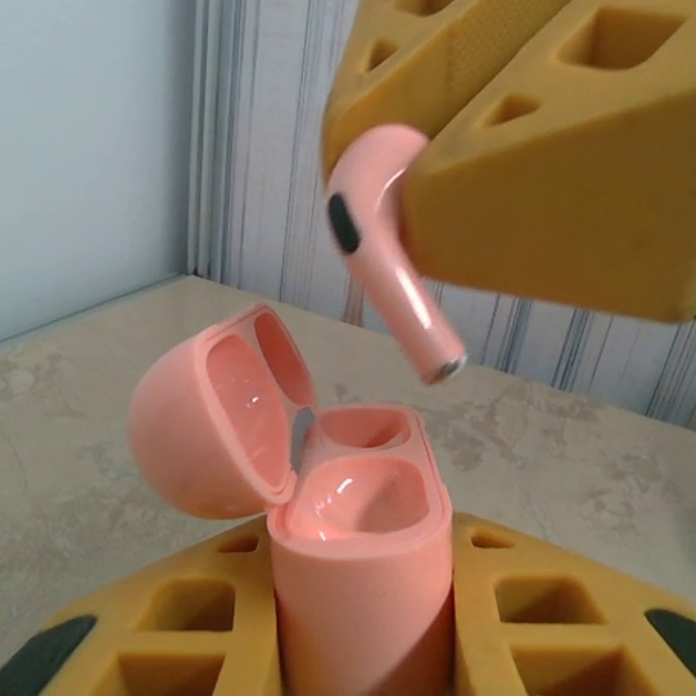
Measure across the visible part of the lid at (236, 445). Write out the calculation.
Actual span ~ 2.1 cm
Opposite edges: (187, 341), (266, 507)
Apparent span = sqrt((266 - 187)**2 + (507 - 341)**2) = 184 px
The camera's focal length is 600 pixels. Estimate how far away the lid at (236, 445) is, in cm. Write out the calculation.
Depth = focal length * actual span / apparent span = 600 * 2.1 / 184 = 6.8 cm
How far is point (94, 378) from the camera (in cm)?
57.6
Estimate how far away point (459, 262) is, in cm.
7.2
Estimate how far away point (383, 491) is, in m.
0.070
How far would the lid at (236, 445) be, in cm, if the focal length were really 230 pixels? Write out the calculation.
Depth = focal length * actual span / apparent span = 230 * 2.1 / 184 = 2.6 cm
